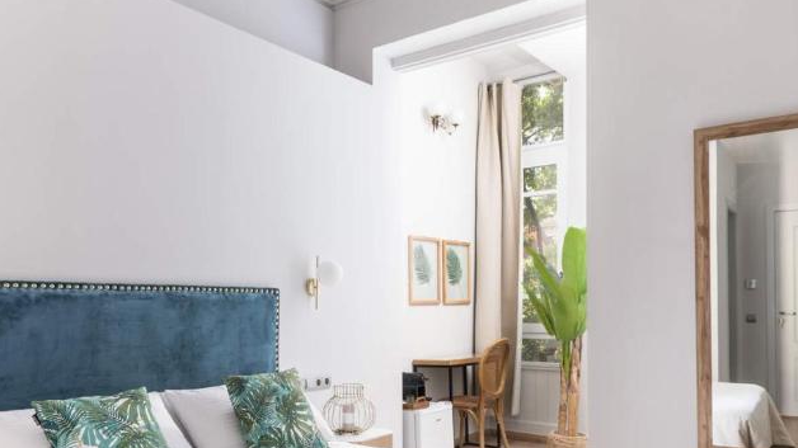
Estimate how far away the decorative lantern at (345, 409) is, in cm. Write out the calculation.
Opposite edges: (349, 382), (349, 435)
Physical span: about 28.7 cm
Span in the image = 435 - 382 = 53 px
Focal length: about 700 px
Depth = focal length * physical span / span in the image = 700 * 28.7 / 53 = 379.1 cm
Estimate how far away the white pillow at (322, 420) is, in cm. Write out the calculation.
Opposite edges: (303, 392), (333, 442)
Physical span: about 26.3 cm
Span in the image = sqrt((333 - 303)^2 + (442 - 392)^2) = 58 px
Depth = focal length * physical span / span in the image = 700 * 26.3 / 58 = 317.4 cm
